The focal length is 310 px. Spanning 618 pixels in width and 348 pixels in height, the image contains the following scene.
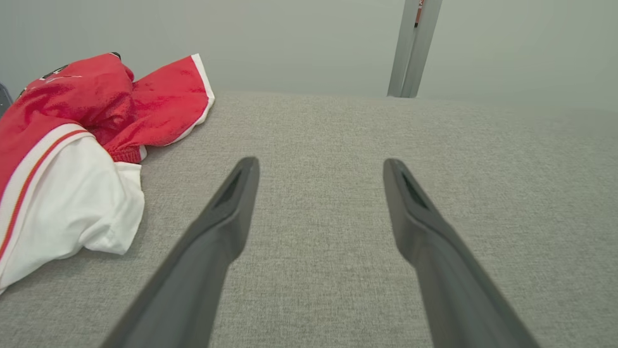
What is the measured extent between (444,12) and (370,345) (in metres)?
0.693

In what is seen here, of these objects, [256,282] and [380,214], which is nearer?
[256,282]

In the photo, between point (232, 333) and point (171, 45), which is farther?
point (171, 45)

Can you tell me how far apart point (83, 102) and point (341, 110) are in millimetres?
275

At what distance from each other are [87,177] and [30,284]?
0.248 feet

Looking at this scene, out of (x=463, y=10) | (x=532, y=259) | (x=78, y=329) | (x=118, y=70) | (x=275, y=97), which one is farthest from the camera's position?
(x=463, y=10)

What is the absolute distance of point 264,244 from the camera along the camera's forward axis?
0.226m

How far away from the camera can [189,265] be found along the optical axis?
0.070 meters

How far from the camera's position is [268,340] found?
0.180m

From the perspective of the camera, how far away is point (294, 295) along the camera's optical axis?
0.653 ft

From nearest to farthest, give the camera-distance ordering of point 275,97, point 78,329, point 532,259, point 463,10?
1. point 78,329
2. point 532,259
3. point 275,97
4. point 463,10

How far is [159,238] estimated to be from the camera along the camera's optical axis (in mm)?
227

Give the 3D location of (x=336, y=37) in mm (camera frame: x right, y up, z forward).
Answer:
(63, 309, 672)

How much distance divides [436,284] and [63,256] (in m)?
0.225

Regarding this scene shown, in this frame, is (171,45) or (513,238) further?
(171,45)

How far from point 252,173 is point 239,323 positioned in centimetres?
12.7

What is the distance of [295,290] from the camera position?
201mm

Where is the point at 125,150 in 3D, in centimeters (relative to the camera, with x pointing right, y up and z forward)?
(-16.5, 2.1, 27.7)

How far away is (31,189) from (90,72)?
13.3cm

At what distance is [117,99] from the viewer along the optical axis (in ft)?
0.924

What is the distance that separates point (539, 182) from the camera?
286 millimetres

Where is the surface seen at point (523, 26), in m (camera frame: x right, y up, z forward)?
(0.484, 0.330, 0.652)

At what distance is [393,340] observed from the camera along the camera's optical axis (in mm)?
182
